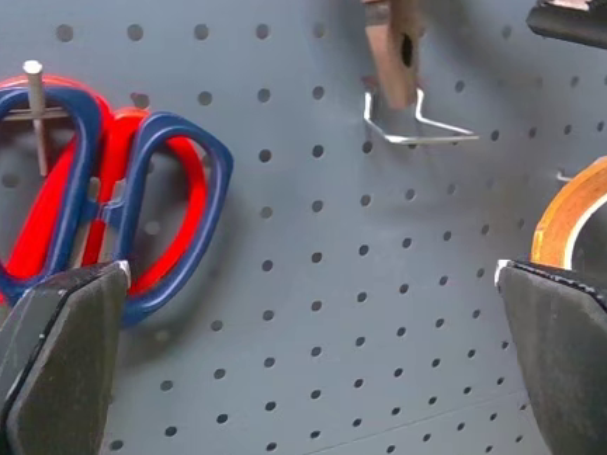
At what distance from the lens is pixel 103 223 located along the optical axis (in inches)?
7.53

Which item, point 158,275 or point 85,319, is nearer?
point 85,319

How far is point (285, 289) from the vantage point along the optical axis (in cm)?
25.3

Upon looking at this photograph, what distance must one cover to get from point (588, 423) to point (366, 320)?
0.197 meters

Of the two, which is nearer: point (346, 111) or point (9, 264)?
point (9, 264)

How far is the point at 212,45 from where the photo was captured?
0.207 metres

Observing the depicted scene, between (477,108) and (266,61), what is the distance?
108 millimetres

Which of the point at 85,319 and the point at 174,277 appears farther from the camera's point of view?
the point at 174,277

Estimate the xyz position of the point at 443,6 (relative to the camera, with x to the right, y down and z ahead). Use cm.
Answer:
(6.0, -9.5, 24.2)

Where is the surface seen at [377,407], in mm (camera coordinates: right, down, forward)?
(39, 98, 301)

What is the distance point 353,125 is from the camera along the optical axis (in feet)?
0.792

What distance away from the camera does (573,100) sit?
28.9 centimetres

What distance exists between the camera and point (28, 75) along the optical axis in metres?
0.170

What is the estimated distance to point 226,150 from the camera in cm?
20.2

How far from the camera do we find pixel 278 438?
0.917 feet

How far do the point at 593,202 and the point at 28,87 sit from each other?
0.250 m

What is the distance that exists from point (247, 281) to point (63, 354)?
0.558 feet
